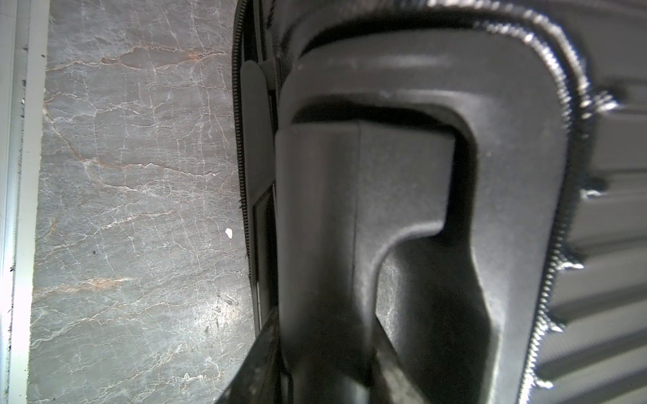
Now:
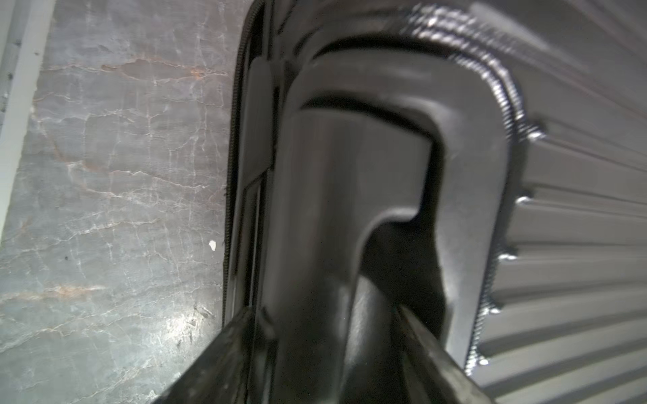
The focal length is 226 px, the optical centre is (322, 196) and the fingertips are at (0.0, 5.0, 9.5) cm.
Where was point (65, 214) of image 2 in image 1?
[87, 211]
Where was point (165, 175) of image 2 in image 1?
[175, 165]
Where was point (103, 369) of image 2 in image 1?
[140, 354]
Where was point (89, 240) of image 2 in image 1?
[112, 234]
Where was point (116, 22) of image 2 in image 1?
[110, 11]
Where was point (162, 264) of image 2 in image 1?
[183, 254]
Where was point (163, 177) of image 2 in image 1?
[173, 167]
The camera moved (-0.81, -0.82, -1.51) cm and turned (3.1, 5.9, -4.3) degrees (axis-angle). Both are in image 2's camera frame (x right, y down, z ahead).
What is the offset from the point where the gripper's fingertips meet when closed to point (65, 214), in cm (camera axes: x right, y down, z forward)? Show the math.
Match in image 1: (87, 211)
Lens distortion: small
Without the rotation = (87, 211) rotated by (-3.1, -5.9, 4.3) degrees = (31, 205)
Parallax in x = 31 − 65 = -34 px
Pixels from centre = 31 − 322 = -291 px
Depth = (focal length × move right − pixels from centre × move ahead) / parallax = (226 × (-0.81) − (-291) × (-1.51)) / (-34) = (-183.06 − 439.41) / (-34) = -622.47 / (-34) = 18.3 cm
Right of the camera = (x − centre x) × depth / focal length = (65 − 322) × 18.3 / 226 = -20.8 cm
Down from the camera = (y − centre y) × depth / focal length = (214 − 196) × 18.3 / 226 = 1.5 cm
From the fingertips = (right, down, depth) − fingertips = (-20.8, 1.5, 18.3) − (0.0, 5.0, 9.5) = (-20.8, -3.5, 8.8) cm
Between the fingers? no
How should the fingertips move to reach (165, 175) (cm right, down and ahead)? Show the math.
Match in image 1: (175, 165)
Lens distortion: small
Without the rotation = (175, 165) rotated by (-3.1, -5.9, 4.3) degrees = (143, 163)
Parallax in x = 143 − 165 = -22 px
Pixels from centre = 143 − 322 = -179 px
Depth = (focal length × move right − pixels from centre × move ahead) / parallax = (226 × (-0.81) − (-179) × (-1.51)) / (-22) = (-183.06 − 270.29) / (-22) = -453.35 / (-22) = 20.6 cm
Right of the camera = (x − centre x) × depth / focal length = (165 − 322) × 20.6 / 226 = -14.3 cm
Down from the camera = (y − centre y) × depth / focal length = (175 − 196) × 20.6 / 226 = -1.9 cm
From the fingertips = (right, down, depth) − fingertips = (-14.3, -1.9, 20.6) − (0.0, 5.0, 9.5) = (-14.3, -6.9, 11.1) cm
Between the fingers? no
